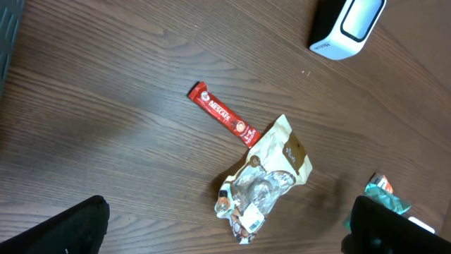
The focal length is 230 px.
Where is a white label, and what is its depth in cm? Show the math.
Position in the image: (252, 219)
Opposite edges: (244, 226), (259, 211)
Size in the image = sqrt((259 - 244)**2 + (226 - 211)**2) = 21 px
Real size ~ 3.9 cm
Distance from the camera = focal length * real size / size in the image = 230 * 3.9 / 21 = 42.7 cm
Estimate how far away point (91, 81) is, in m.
0.30
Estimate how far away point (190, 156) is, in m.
0.38
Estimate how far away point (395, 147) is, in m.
0.65
